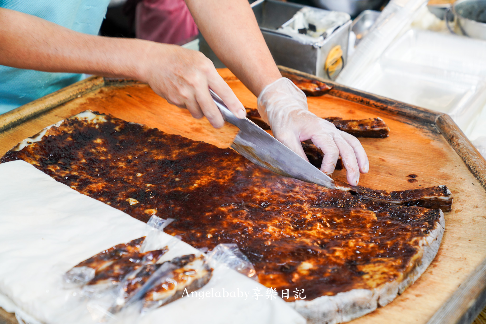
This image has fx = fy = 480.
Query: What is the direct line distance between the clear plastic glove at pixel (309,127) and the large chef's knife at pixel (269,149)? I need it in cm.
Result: 7.6 cm
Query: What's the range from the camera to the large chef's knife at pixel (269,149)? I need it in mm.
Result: 597 mm
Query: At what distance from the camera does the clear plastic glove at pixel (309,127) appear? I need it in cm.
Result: 63.9 cm
